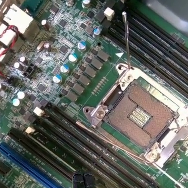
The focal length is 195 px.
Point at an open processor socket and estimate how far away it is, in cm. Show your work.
Position in the image: (140, 116)
Opposite edges: (126, 136), (163, 87)
Apparent span = √((163 − 126)² + (136 − 87)²) = 61 px
Real span ≈ 6.4 cm
Depth = focal length × real span / apparent span = 195 × 6.4 / 61 = 20.5 cm
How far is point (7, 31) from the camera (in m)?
0.179
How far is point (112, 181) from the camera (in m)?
0.211
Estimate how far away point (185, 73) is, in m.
0.195
